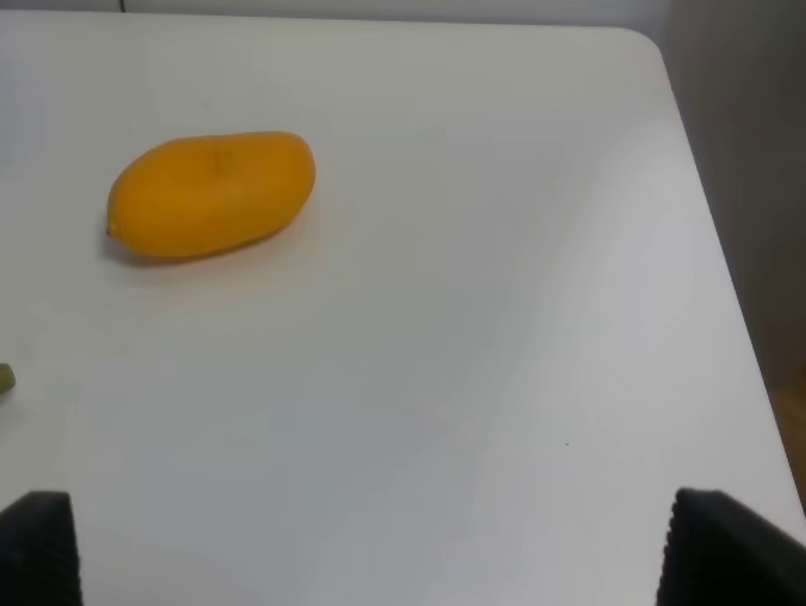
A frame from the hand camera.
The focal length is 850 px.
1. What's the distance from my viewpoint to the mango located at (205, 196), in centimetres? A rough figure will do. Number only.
46
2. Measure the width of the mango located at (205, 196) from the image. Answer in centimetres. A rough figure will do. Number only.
7
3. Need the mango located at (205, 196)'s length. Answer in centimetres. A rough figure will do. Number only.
11
